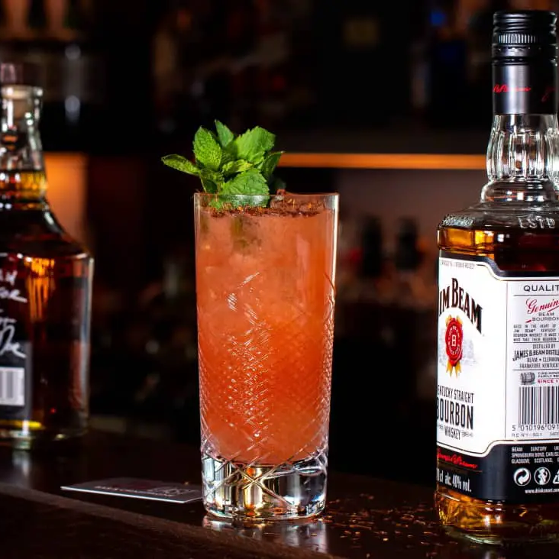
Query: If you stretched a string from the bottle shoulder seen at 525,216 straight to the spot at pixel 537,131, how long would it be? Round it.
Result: I get 5cm.
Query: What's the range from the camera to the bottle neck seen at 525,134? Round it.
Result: Maybe 100cm.
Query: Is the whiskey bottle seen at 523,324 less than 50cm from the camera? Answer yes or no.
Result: no
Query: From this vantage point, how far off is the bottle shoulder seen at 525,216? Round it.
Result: Maybe 100cm.
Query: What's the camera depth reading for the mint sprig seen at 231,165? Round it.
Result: Looks like 105cm.
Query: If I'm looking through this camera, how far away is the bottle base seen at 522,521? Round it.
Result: Roughly 100cm from the viewpoint.
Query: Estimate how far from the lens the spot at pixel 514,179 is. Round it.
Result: That's 101cm.
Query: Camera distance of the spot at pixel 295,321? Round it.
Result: About 105cm.
